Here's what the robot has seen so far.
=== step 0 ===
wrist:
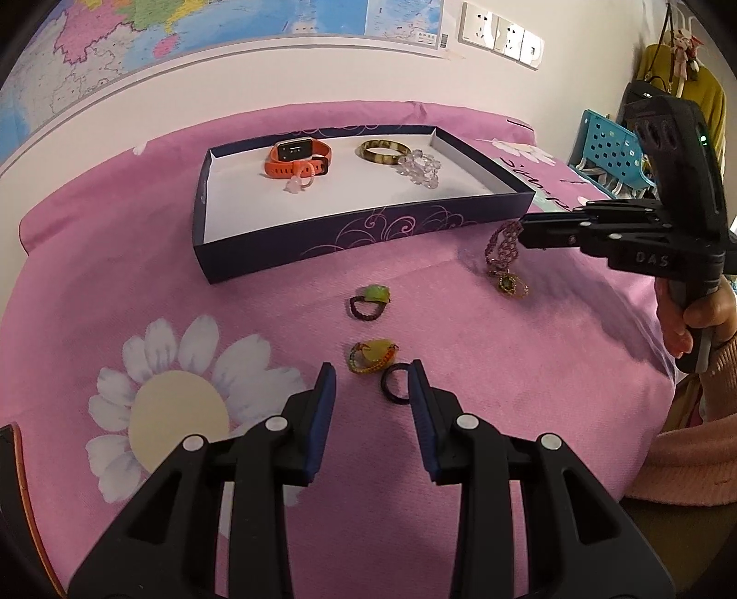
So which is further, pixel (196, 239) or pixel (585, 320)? Pixel (585, 320).
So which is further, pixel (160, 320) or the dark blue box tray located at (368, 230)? The dark blue box tray located at (368, 230).
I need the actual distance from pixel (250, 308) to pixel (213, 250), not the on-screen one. 4 centimetres.
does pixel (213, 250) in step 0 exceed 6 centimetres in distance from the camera Yep.
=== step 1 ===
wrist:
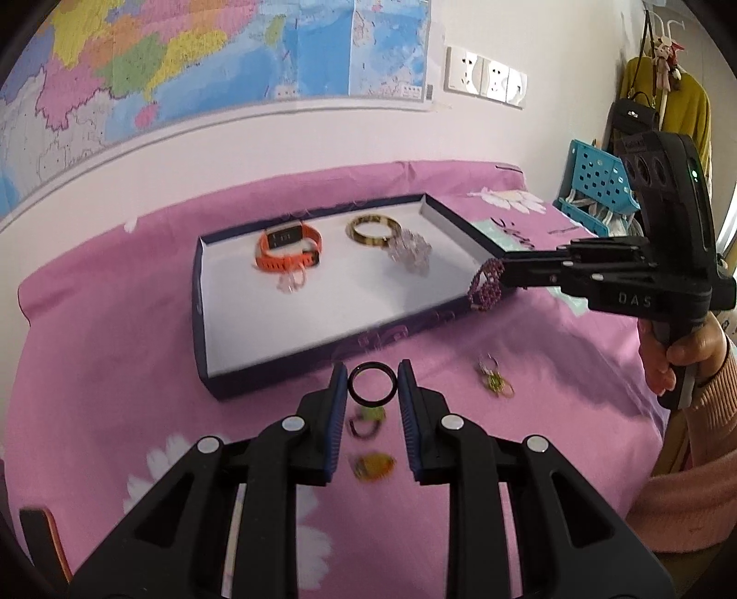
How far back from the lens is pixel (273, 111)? 30 centimetres.
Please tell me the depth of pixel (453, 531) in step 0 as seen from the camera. 9 centimetres.
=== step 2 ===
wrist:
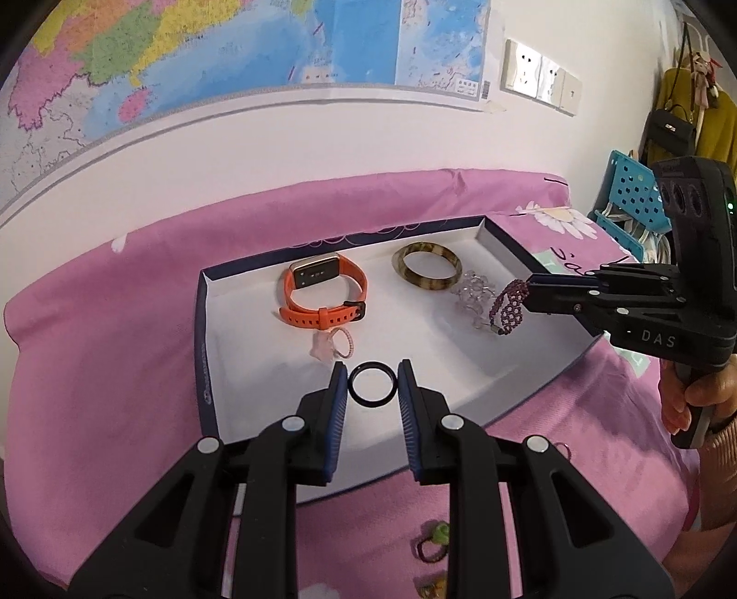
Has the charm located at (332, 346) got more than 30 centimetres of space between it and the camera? Nope.
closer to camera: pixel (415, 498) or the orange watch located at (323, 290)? Pixel (415, 498).
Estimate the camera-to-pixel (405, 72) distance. 25 centimetres.
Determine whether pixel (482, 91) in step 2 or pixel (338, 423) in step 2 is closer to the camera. Pixel (338, 423) in step 2.
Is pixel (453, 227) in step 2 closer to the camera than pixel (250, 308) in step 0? Nope.
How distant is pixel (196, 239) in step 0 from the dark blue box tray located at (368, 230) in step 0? 11 centimetres.
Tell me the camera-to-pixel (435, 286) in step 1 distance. 27 centimetres.
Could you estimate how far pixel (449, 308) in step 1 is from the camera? 22 centimetres.
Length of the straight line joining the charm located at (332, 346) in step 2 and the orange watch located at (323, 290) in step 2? 6 centimetres.
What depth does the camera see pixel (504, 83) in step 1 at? 41 centimetres.
